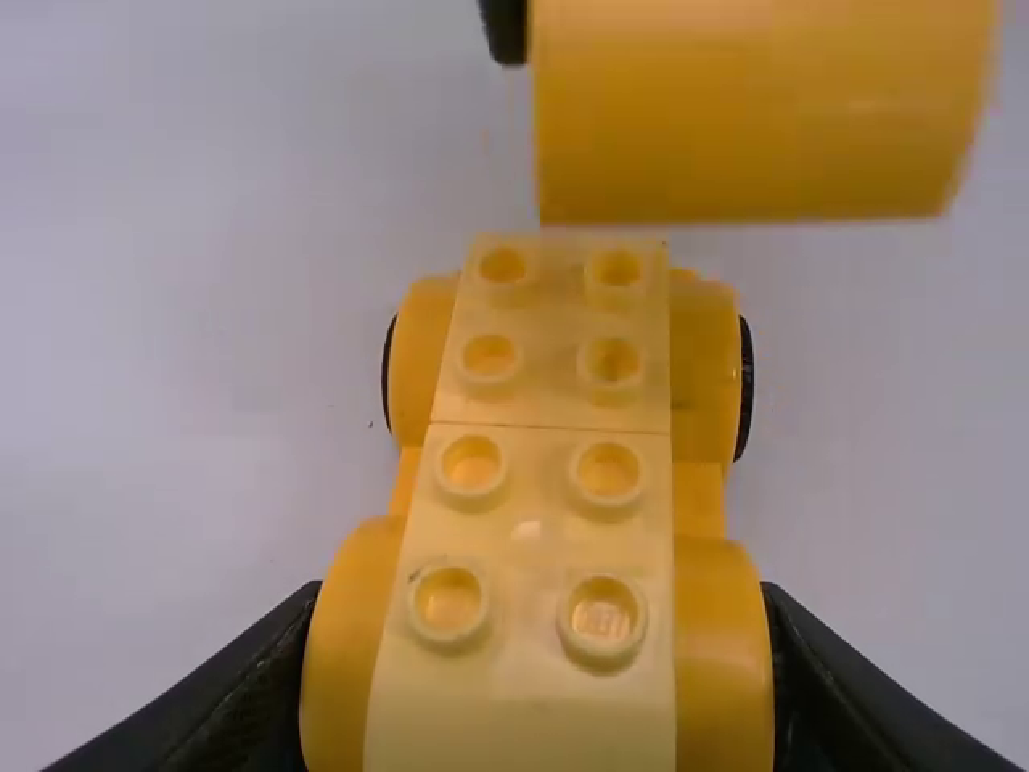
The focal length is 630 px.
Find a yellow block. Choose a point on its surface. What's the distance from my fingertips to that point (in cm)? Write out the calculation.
Where the fingertips would meet: at (531, 619), depth ≈ 9.5 cm
Yellow block: at (684, 108), depth ≈ 4.5 cm
Ahead = object depth - fingertip depth = 4.5 - 9.5 = -5.0 cm
Right of the fingertips ≈ 1.1 cm
Down from the fingertips ≈ -5.5 cm
Straight-line distance = √(ahead² + right² + down²) = √((-5.0)² + 1.1² + (-5.5)²) = 7.5 cm
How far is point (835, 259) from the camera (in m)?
0.14
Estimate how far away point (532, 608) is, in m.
0.07
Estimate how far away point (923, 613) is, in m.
0.10
